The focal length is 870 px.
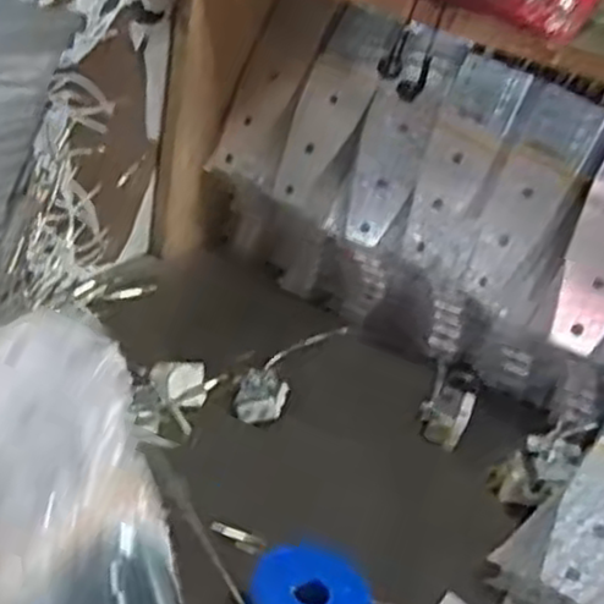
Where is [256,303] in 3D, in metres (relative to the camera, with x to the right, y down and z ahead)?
(-0.045, 0.002, 0.831)

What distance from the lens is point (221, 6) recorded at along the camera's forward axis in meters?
0.719

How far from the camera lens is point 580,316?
24.84 inches

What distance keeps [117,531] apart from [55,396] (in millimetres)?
68

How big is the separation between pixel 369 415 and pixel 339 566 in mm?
301

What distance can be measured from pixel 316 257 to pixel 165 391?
0.241 metres

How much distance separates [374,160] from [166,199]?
19.9 centimetres

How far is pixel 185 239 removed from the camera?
32.73 inches

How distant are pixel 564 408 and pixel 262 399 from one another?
0.243m

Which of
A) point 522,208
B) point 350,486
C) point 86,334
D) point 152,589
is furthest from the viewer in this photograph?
point 350,486

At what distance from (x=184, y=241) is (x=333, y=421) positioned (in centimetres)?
21.9

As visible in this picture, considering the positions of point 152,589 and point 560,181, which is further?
point 560,181

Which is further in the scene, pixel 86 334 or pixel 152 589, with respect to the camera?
pixel 86 334

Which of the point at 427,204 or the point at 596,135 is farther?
the point at 427,204

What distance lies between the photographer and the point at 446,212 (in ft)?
2.219

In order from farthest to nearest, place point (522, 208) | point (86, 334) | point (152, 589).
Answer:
point (522, 208)
point (86, 334)
point (152, 589)

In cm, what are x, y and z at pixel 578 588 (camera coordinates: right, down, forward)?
(15.7, 16.6, 53.9)

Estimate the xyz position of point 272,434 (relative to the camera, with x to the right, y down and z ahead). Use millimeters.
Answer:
(-29, 123, 813)

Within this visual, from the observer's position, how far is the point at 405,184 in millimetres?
707

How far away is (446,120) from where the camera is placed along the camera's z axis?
2.216 feet

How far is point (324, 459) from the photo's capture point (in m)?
0.789

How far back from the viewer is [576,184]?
2.047 feet

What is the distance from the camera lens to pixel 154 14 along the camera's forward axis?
69.8cm
